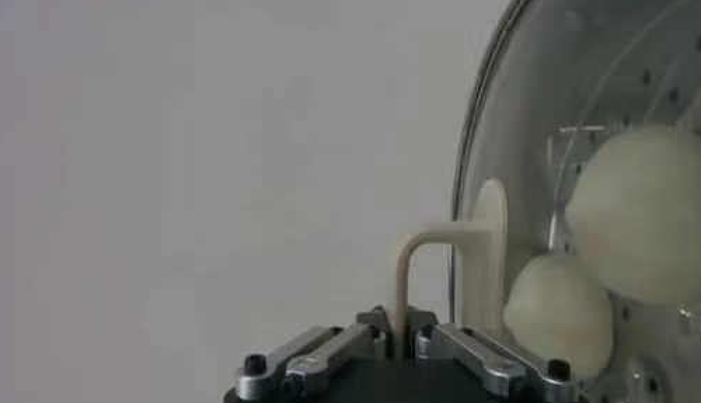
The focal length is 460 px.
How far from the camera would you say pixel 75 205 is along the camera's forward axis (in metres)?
0.51

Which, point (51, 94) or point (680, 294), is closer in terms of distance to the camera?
point (680, 294)

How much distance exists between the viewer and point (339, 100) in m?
0.51

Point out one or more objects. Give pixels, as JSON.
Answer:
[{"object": "cream handle", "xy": [401, 271]}]

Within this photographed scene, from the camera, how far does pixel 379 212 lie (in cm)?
52.1

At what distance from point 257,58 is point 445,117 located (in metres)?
0.21

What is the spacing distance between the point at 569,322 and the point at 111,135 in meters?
0.48

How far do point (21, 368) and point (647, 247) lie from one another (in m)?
0.62

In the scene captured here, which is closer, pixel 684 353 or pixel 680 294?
pixel 680 294

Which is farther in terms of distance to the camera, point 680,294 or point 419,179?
point 419,179

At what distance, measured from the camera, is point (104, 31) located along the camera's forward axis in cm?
49.3

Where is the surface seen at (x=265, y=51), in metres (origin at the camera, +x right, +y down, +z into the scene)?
(-0.090, -0.160, 0.499)

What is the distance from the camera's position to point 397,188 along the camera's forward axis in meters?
0.52

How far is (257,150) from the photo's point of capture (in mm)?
514

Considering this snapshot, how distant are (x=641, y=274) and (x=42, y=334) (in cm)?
58.4

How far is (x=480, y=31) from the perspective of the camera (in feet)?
1.64

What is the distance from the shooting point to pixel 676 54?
212mm

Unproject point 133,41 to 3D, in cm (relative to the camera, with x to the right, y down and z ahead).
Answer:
(-22.6, -16.7, 49.4)
